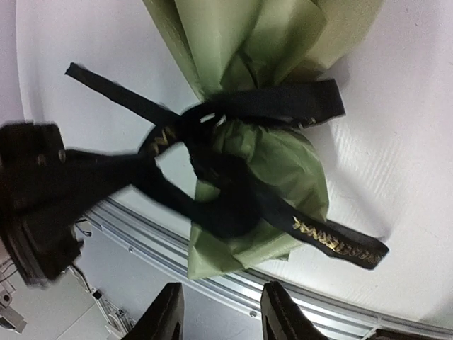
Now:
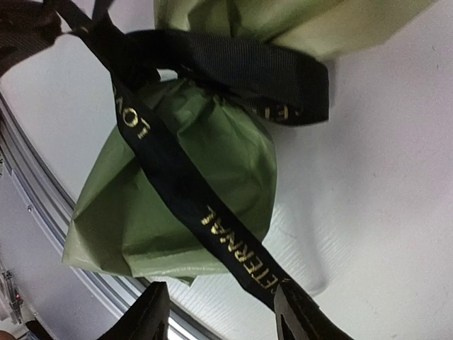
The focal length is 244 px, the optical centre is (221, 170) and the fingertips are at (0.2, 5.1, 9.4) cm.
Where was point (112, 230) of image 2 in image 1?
[220, 241]
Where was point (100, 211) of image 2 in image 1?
[209, 232]
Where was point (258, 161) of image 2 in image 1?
[306, 159]
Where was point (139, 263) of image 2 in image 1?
[247, 257]
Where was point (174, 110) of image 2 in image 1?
[238, 147]
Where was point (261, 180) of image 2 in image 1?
[313, 171]
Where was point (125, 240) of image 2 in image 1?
[231, 245]
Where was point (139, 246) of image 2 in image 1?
[243, 245]
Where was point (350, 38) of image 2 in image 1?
[345, 44]
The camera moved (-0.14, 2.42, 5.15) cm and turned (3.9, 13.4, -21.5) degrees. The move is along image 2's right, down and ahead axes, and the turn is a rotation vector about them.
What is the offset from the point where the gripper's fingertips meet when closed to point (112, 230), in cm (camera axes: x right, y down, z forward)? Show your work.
Match in image 1: (220, 241)
Lens distortion: too large to triangulate
Depth by eye ~ 15.3 cm
Right of the camera ~ -7.4 cm
Down from the camera ~ 4.1 cm
Offset = (right, down, depth) - fingertips = (-7.4, 4.1, 15.3) - (0.2, 5.1, 9.4) = (-7.6, -1.0, 5.9) cm
Would closing now pinch that exact spot? no
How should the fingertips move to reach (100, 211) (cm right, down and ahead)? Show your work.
Match in image 1: (209, 232)
Lens distortion: too large to triangulate
Depth by eye ~ 14.0 cm
Right of the camera ~ -7.6 cm
Down from the camera ~ 2.6 cm
Offset = (right, down, depth) - fingertips = (-7.6, 2.6, 14.0) - (0.2, 5.1, 9.4) = (-7.8, -2.5, 4.6) cm
Would closing now pinch that exact spot? no
